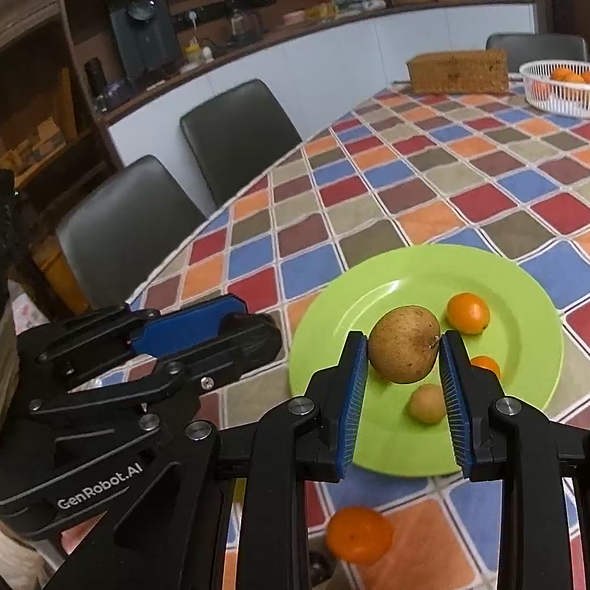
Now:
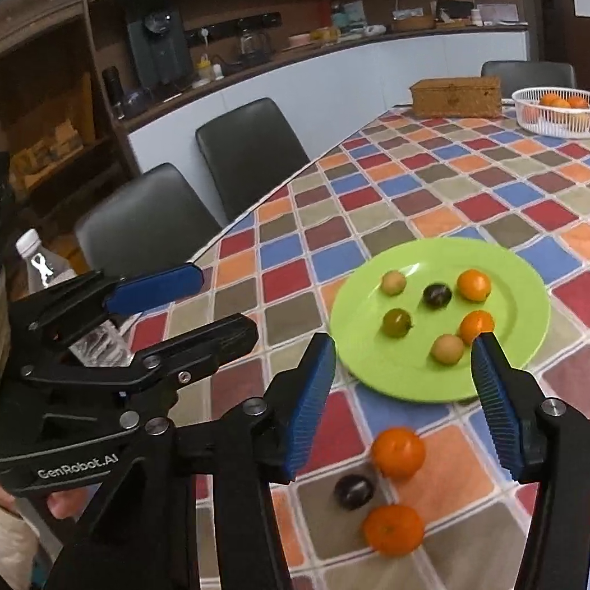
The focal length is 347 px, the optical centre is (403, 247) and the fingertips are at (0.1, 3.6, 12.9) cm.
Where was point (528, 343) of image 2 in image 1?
[536, 392]
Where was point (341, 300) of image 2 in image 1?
[306, 325]
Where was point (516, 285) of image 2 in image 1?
[522, 312]
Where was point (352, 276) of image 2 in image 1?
[323, 292]
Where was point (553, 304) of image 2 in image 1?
[567, 336]
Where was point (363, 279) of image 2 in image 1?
[335, 298]
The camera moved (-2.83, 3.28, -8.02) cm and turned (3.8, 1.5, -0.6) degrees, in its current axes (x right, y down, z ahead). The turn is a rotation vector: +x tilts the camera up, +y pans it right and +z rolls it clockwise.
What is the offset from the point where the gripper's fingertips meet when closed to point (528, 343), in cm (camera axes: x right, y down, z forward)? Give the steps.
In image 1: (536, 392)
Lens distortion: too large to triangulate
Depth by eye ≈ 28.3 cm
Right of the camera ≈ 11.0 cm
Down from the camera ≈ 8.5 cm
From the fingertips = (right, down, depth) - fingertips = (11.0, 8.5, 28.3) - (0.1, 3.6, 12.9) = (10.9, 4.9, 15.4) cm
Would closing now pinch that exact spot? no
